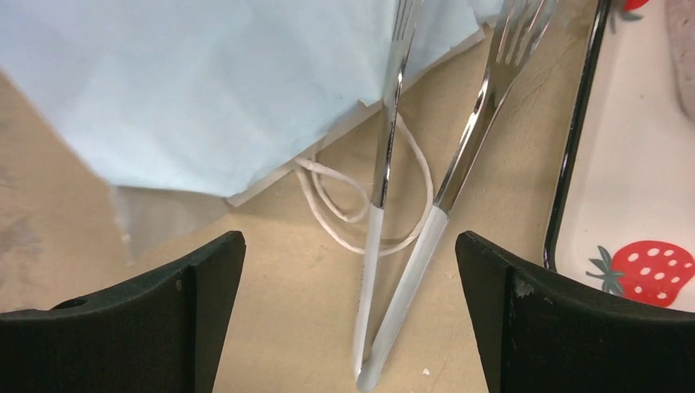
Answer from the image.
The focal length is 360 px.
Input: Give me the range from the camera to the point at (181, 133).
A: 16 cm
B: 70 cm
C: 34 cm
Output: A: 16 cm
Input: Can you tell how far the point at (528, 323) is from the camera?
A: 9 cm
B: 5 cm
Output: A: 9 cm
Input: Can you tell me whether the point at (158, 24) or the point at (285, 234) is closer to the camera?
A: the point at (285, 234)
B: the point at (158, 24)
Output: B: the point at (158, 24)
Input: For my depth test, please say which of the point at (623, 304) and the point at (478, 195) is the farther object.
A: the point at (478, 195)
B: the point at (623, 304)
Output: A: the point at (478, 195)
